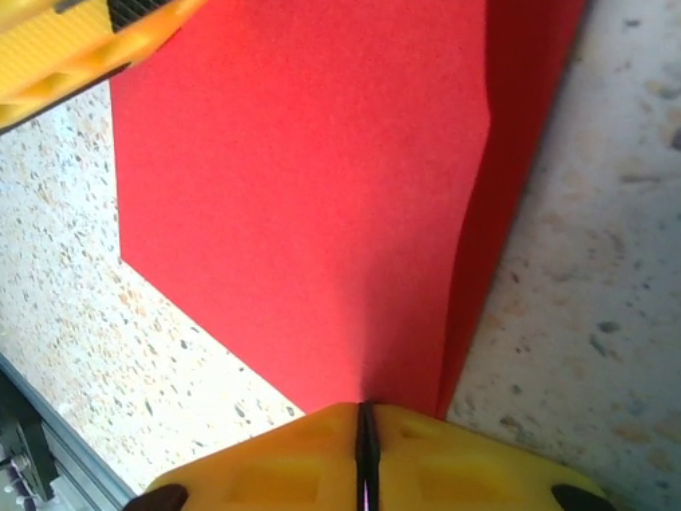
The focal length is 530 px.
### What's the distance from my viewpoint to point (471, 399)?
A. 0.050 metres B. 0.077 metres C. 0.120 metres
B. 0.077 metres

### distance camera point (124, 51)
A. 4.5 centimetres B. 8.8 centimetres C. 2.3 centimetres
B. 8.8 centimetres

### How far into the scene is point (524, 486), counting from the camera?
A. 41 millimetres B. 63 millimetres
B. 63 millimetres

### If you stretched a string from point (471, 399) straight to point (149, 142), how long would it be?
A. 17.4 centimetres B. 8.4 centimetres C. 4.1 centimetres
B. 8.4 centimetres

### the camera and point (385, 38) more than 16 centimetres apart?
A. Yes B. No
B. No

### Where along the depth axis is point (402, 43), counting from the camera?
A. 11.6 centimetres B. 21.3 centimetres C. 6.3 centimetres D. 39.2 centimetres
C. 6.3 centimetres

